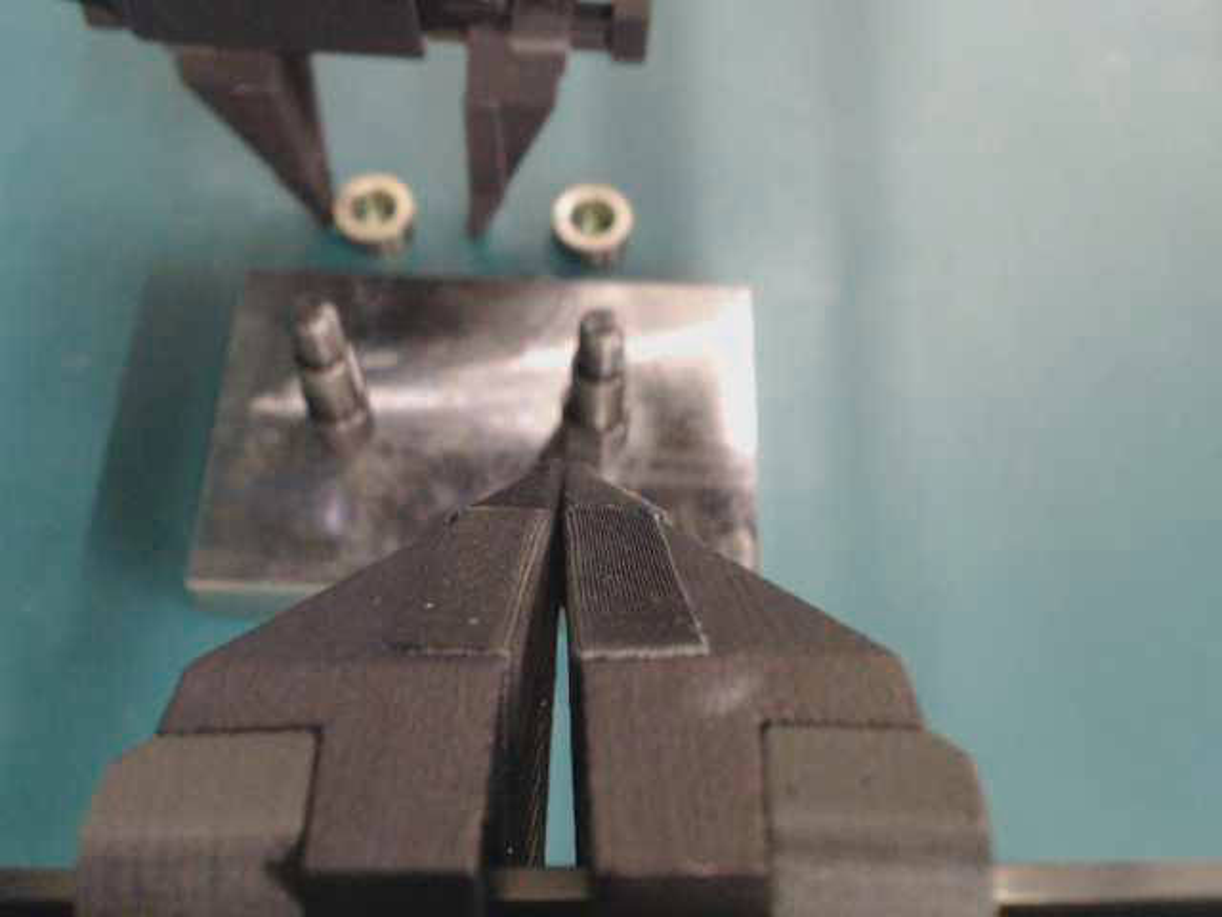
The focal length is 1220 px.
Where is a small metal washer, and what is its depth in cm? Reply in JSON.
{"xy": [592, 214], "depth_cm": 39.2}
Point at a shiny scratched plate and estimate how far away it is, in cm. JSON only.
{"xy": [464, 358], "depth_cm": 34.5}
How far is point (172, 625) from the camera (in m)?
0.330
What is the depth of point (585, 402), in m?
0.306
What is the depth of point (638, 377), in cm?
34.5
